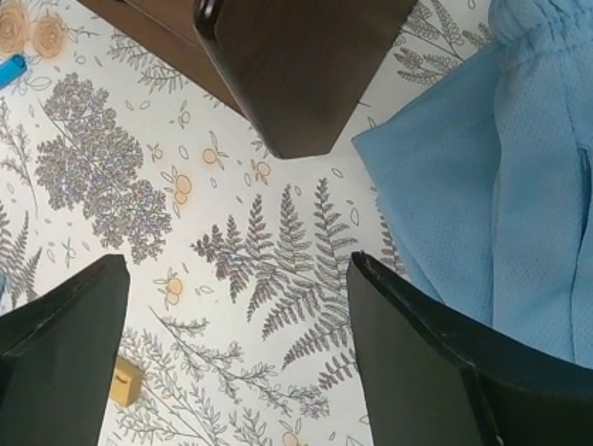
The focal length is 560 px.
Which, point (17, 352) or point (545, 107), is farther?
point (545, 107)

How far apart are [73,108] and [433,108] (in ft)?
0.734

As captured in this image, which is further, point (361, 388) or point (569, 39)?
point (361, 388)

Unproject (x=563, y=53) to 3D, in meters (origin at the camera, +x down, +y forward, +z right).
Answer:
(-0.052, 0.174, 0.081)

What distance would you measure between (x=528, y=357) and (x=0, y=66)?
1.224 ft

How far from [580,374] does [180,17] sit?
0.556 feet

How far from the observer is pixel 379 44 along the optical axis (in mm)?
238

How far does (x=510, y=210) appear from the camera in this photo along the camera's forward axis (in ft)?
0.684

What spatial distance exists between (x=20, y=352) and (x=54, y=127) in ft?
1.005

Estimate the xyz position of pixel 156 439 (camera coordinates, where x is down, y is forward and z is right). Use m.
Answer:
(0.134, 0.344, -0.087)

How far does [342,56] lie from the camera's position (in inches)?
8.42

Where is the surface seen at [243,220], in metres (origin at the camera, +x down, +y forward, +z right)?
(-0.001, 0.296, -0.029)

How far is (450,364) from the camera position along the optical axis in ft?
0.264

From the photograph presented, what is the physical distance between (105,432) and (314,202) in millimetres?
218

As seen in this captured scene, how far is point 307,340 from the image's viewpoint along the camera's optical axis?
0.948ft

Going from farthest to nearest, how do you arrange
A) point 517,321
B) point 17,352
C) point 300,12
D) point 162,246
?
point 162,246, point 517,321, point 300,12, point 17,352

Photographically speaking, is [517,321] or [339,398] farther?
[339,398]

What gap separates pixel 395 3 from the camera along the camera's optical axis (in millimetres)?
223

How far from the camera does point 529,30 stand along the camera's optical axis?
18.1cm

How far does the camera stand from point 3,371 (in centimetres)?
7.2

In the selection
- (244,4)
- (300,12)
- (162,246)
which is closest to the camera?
(244,4)

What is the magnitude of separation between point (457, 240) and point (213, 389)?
165 mm

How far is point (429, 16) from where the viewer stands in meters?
0.242
